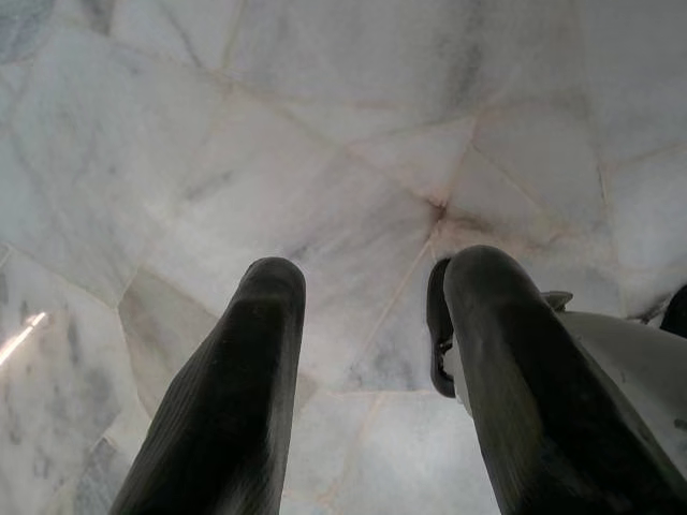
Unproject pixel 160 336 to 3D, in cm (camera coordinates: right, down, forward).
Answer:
(-30.5, 12.9, 71.6)

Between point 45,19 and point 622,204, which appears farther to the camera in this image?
point 45,19

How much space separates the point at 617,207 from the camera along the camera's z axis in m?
0.61

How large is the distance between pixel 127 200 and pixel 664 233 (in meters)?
0.81

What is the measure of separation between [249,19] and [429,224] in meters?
0.41

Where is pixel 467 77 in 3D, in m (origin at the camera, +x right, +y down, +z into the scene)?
(0.170, -0.254, 0.615)

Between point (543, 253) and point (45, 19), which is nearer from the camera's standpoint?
point (543, 253)

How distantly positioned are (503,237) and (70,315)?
2.343ft

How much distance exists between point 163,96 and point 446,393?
622mm

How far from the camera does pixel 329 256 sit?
66.3 cm

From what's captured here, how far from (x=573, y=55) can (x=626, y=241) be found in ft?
0.88

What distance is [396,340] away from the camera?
2.152 feet

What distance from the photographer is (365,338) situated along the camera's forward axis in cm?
66.3

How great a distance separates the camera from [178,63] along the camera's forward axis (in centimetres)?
67.2

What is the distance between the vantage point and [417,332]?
0.65 meters

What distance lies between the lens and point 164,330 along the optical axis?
2.342 feet

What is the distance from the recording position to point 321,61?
64.1 centimetres

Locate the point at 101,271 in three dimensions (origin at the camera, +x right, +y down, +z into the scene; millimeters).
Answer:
(-407, 24, 722)

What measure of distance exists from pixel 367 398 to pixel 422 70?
1.612 feet

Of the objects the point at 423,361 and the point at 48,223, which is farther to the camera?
the point at 48,223

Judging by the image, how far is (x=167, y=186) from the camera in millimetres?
692
